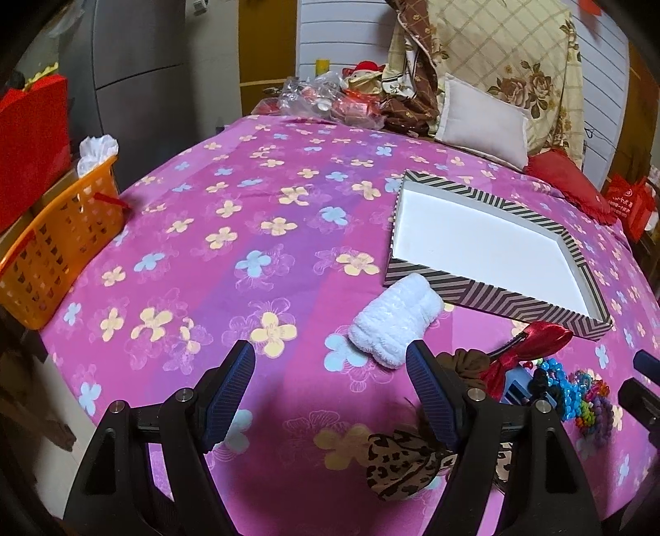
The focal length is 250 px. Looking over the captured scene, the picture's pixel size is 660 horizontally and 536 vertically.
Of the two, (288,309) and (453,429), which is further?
(288,309)

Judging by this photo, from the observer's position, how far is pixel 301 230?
0.301 meters

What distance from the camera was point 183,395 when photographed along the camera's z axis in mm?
70

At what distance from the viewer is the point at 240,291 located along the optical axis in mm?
234

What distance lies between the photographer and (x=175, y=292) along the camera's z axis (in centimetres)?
22.8

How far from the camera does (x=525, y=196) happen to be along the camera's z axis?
447mm

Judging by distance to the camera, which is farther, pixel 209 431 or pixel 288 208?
pixel 288 208

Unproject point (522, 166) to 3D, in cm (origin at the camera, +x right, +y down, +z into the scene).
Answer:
(73.3, -42.2, 69.5)

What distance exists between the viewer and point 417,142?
625 millimetres

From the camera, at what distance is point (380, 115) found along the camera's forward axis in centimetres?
79.4

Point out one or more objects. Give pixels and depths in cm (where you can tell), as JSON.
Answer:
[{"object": "leopard scrunchie", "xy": [402, 464], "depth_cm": 12.1}, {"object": "orange basket", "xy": [50, 256]}]

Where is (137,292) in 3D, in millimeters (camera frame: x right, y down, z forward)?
(-215, 17, 224)

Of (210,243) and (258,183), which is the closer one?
(210,243)

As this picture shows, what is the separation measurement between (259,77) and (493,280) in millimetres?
1398

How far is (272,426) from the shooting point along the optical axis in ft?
0.498

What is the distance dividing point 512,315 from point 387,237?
0.172 m

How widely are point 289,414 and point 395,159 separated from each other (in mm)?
522

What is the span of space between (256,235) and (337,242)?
97 mm
